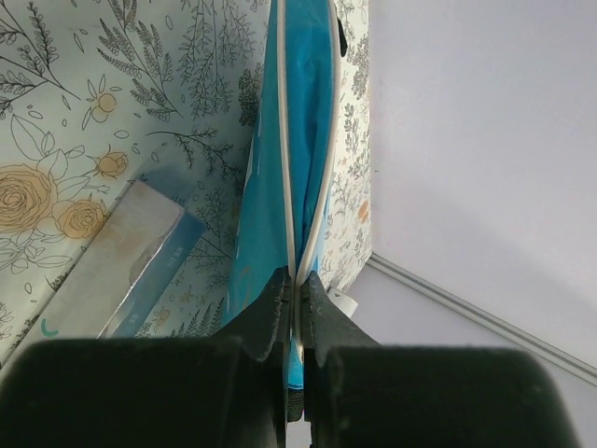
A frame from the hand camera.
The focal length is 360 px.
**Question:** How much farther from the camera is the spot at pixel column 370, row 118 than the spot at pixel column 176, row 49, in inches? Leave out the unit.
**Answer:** 12.9

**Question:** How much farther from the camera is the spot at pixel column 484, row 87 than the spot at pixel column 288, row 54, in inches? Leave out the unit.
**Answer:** 10.5

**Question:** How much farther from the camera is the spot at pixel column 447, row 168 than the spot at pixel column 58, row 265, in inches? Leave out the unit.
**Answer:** 12.4

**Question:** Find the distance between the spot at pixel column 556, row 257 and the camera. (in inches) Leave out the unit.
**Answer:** 21.7

